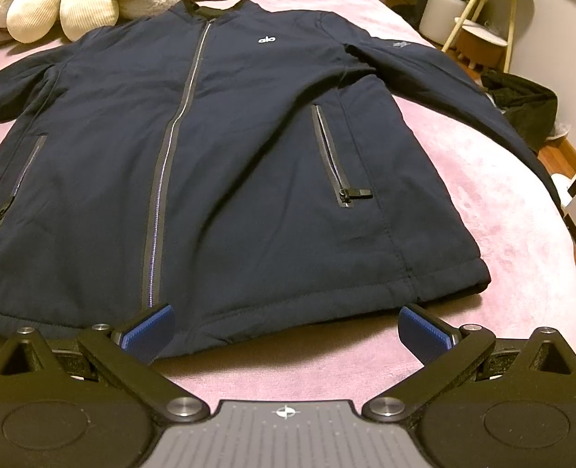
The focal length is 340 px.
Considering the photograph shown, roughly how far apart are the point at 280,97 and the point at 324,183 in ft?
0.457

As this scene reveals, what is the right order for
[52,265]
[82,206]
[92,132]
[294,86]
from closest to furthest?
[52,265]
[82,206]
[92,132]
[294,86]

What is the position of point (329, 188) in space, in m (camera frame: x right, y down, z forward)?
(0.037, -0.042, 0.309)

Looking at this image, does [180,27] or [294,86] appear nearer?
[294,86]

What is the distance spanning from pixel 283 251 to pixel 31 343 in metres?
0.210

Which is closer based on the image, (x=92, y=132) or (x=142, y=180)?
(x=142, y=180)

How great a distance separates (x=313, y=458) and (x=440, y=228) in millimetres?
287

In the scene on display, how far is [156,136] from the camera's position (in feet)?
1.101

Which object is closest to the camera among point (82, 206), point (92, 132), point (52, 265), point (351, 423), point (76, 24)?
point (351, 423)

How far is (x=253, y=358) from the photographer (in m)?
0.244

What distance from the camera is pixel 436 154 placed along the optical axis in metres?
0.408

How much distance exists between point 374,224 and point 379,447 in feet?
0.832

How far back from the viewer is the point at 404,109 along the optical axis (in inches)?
18.44

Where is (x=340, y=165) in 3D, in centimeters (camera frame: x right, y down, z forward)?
(5.1, -6.7, 32.8)

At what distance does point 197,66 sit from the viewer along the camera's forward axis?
44.9cm

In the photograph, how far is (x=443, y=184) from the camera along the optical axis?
32.9 cm

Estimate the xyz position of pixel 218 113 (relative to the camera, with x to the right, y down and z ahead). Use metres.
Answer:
(-0.079, -0.136, 0.367)

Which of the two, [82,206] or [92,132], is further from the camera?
[92,132]

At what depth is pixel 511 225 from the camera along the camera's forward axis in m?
0.351

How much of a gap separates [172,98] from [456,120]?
420 mm

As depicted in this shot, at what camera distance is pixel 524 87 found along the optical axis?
144.1cm

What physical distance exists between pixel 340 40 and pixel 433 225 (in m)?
0.382

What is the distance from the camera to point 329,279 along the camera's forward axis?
10.12 inches
